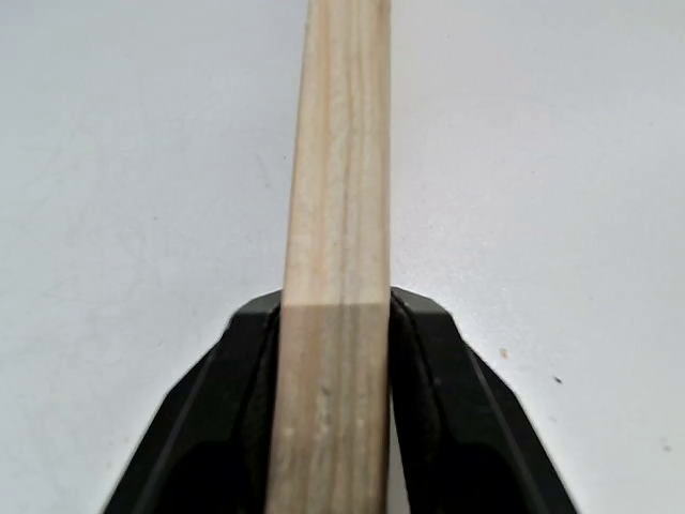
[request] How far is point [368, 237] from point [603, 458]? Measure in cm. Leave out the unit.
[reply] 9.1
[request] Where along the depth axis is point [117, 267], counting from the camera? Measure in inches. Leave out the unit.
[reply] 4.4
